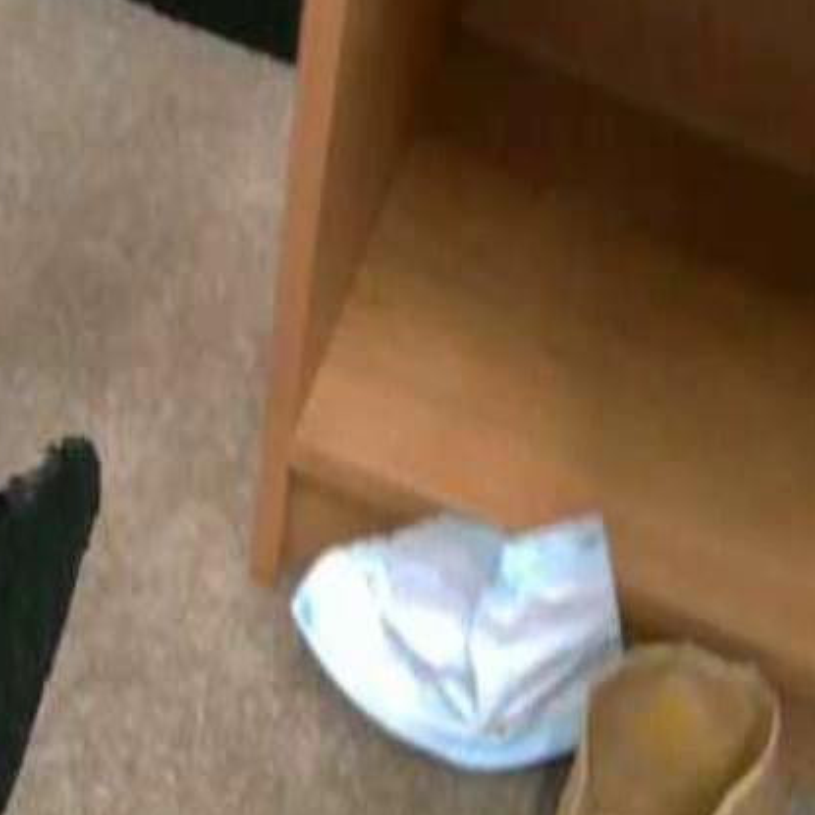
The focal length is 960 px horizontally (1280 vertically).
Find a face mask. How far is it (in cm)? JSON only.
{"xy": [466, 637], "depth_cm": 39.1}
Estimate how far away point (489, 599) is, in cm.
38.8
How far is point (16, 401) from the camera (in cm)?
46.3
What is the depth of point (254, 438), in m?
0.485
